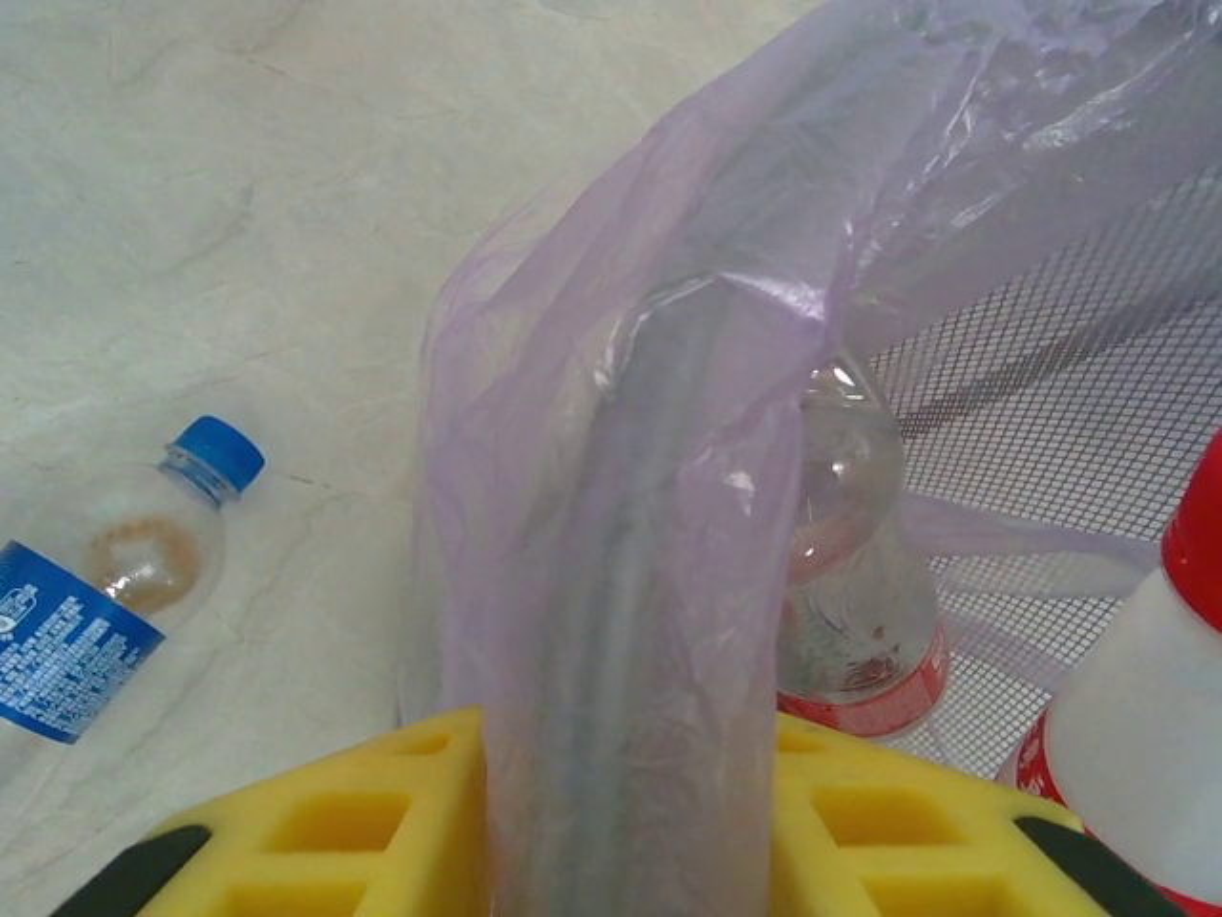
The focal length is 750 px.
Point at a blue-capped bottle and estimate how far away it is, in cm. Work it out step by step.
Pixel: (117, 562)
Edge pixels: (39, 514), (165, 631)
Size in pixels = √((165 - 39)² + (631 - 514)²) = 172 px
True size ≈ 6.4 cm
Depth = focal length × true size / size in pixels = 750 × 6.4 / 172 = 27.9 cm
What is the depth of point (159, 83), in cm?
33.7
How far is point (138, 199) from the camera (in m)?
0.321
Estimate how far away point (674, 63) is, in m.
0.460
